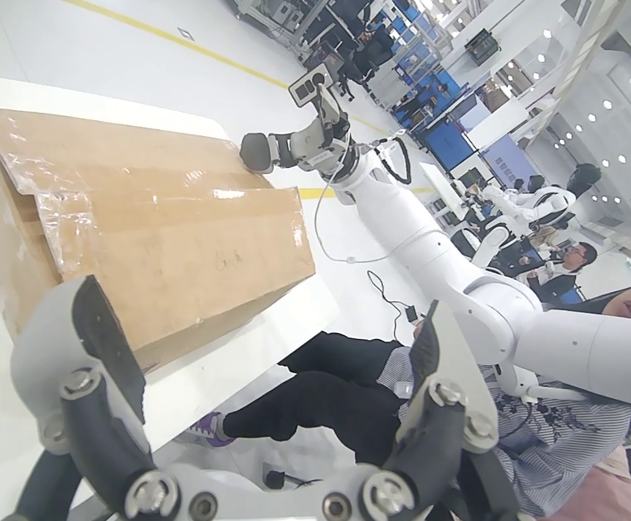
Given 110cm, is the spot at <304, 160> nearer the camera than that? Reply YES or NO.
YES
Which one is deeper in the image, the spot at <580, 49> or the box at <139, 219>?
spot at <580, 49>
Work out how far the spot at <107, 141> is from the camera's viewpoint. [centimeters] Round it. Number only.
29
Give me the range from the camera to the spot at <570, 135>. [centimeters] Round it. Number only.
666
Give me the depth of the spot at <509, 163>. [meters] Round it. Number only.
6.61
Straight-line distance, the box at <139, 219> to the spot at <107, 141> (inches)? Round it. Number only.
4
